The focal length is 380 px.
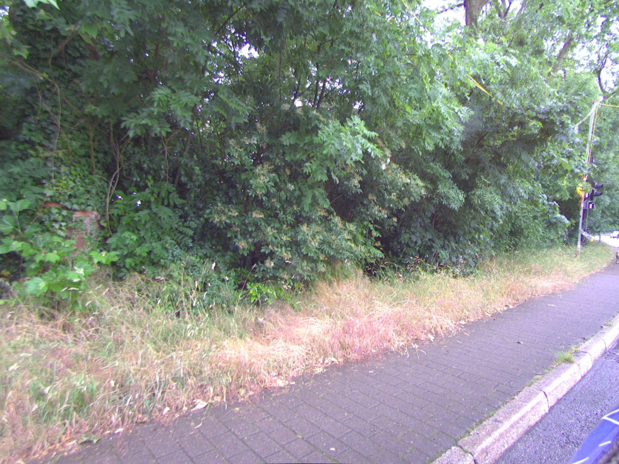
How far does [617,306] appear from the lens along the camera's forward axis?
7057 millimetres

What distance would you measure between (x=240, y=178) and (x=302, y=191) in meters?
1.09

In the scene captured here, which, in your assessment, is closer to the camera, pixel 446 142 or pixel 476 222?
pixel 446 142

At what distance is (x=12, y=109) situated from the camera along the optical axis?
386 centimetres

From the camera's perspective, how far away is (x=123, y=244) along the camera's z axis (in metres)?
4.15

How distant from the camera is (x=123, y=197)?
430 cm

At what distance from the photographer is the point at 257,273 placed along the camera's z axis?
4882mm

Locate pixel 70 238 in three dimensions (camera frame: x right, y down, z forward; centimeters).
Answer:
(-242, 7, 388)

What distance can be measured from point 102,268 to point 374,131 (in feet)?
10.5

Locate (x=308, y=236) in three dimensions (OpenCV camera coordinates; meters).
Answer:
(-0.01, 0.06, 4.69)

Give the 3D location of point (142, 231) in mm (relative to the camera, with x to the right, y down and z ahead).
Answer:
(-1860, -5, 4284)

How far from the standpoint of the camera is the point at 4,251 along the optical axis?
320 centimetres

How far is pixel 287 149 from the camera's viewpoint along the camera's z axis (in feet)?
14.8

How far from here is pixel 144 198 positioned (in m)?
4.24

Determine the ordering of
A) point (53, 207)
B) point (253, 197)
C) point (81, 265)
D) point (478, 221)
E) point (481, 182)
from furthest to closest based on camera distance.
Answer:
point (478, 221), point (481, 182), point (253, 197), point (53, 207), point (81, 265)

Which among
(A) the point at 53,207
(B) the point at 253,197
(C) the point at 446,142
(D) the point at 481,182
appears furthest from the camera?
(D) the point at 481,182

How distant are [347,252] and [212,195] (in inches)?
83.1

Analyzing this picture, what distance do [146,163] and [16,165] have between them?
1133 millimetres

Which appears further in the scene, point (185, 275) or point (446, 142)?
point (446, 142)

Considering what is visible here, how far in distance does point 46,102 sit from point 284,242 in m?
2.82

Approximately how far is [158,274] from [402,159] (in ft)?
16.0

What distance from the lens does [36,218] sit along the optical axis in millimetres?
3782

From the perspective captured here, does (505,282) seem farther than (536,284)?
No
